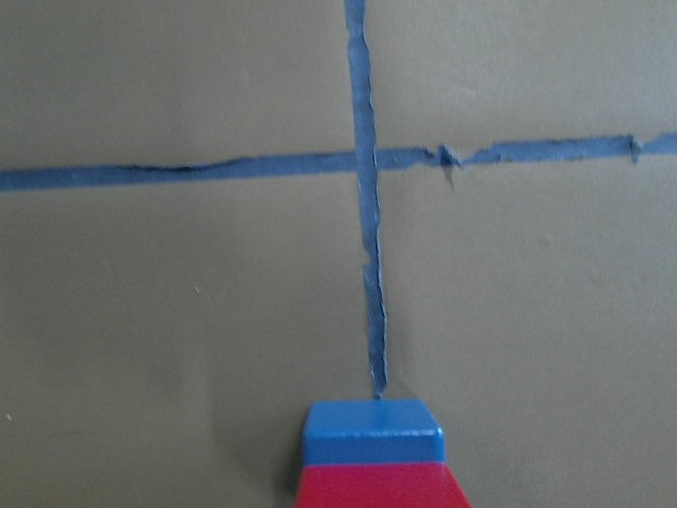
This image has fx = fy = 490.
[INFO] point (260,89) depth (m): 0.229
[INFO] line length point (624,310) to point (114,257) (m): 0.233
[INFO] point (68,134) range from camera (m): 0.227
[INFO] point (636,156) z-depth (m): 0.229
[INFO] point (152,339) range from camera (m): 0.221
